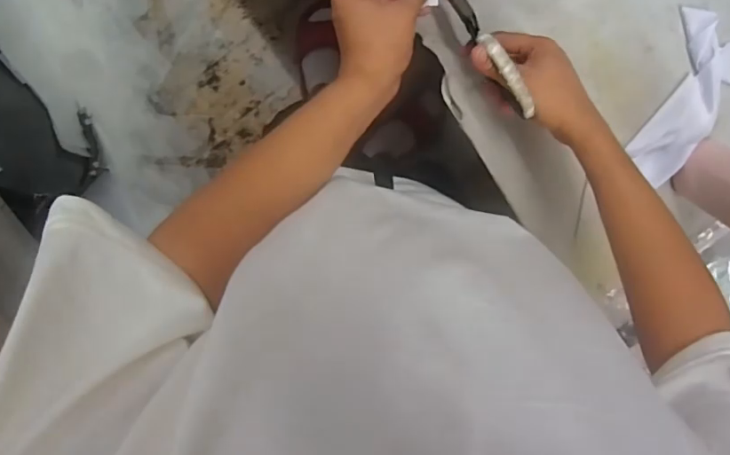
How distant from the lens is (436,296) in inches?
13.09

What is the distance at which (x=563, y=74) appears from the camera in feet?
1.462

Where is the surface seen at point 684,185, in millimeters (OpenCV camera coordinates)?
(374, -48, 566)

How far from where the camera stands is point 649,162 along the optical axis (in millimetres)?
563

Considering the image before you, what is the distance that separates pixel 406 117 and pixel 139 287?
1.030m

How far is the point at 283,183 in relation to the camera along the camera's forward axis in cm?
38.3

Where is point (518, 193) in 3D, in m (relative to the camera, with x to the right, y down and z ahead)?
(0.168, -0.037, 0.585)

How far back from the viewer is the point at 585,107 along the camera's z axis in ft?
1.455

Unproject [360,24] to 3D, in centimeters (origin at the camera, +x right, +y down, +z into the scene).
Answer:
(-0.4, -16.4, 42.4)

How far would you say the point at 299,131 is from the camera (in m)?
0.396

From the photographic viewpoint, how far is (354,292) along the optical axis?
313 millimetres

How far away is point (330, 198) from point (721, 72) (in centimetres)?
48.0

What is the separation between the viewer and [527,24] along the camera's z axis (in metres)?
0.514

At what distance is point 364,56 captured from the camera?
1.397 ft
